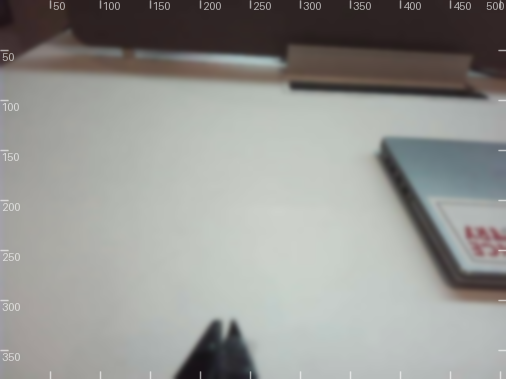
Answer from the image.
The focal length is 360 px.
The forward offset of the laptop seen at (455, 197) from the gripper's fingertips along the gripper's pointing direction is 24.5 cm.
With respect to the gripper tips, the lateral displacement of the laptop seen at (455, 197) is 20.0 cm to the right.
